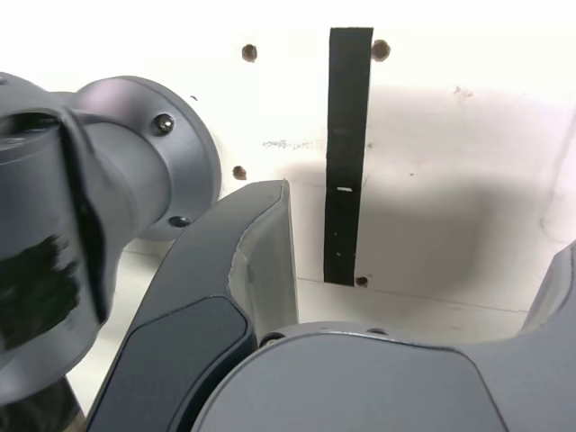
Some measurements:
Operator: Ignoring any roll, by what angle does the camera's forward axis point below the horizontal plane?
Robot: 58°.
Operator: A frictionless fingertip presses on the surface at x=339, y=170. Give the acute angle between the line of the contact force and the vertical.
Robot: 0°.
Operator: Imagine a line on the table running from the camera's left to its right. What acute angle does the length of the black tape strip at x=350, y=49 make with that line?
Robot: 89°.
